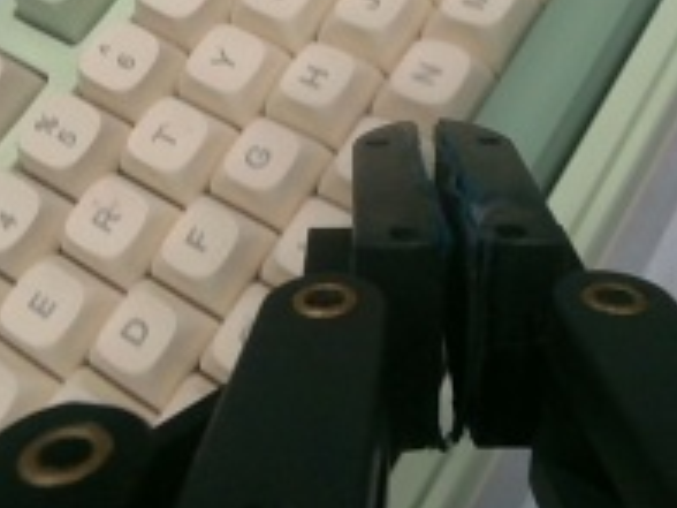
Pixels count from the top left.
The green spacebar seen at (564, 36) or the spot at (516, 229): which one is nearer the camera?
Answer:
The spot at (516, 229)
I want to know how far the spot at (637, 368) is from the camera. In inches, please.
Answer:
2.6 in
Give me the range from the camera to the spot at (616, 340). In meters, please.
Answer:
0.069 m
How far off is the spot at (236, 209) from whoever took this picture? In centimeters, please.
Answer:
14.0 cm
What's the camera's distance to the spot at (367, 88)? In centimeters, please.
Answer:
14.2 cm
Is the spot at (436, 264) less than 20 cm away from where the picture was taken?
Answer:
Yes
